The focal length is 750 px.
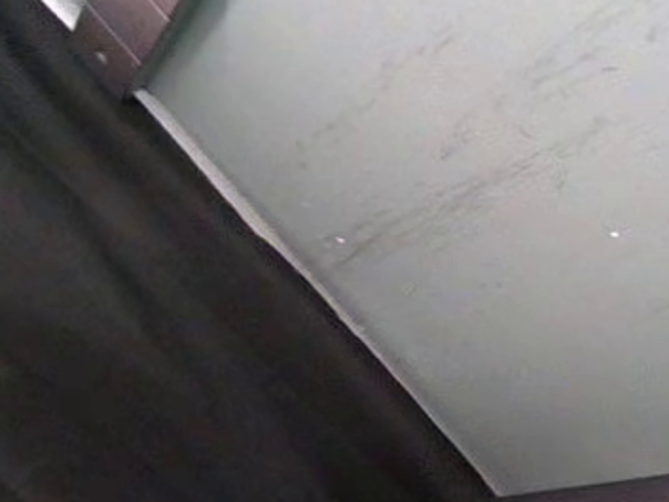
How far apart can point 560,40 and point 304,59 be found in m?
0.28

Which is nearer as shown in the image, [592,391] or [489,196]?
[489,196]

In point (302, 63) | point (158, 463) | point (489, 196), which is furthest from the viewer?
point (158, 463)

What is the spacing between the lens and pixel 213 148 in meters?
0.97

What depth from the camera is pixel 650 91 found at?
0.60m

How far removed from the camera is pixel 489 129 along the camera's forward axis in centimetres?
70.9

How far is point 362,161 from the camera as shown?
829 millimetres

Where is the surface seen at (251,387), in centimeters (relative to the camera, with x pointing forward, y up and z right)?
(97.8, -17.9, -10.7)

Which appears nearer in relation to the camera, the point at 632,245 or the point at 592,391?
the point at 632,245

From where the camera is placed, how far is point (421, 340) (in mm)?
943

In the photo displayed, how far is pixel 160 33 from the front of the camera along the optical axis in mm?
846

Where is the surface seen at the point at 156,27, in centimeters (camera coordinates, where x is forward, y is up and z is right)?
(84.2, 23.4, -18.5)

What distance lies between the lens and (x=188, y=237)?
963mm

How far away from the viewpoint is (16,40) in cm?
94.8

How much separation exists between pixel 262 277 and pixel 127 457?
27.9cm

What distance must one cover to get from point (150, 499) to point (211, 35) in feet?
1.84

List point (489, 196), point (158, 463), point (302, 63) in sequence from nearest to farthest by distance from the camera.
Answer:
point (489, 196), point (302, 63), point (158, 463)

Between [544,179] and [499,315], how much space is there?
0.20 m

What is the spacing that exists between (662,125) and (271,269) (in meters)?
0.52

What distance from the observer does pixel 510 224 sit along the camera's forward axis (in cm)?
75.6

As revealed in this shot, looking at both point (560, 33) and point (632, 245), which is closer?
point (560, 33)

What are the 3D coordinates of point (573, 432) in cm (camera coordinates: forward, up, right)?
(87.6, -22.3, 29.3)

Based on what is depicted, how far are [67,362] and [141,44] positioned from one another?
1.250ft
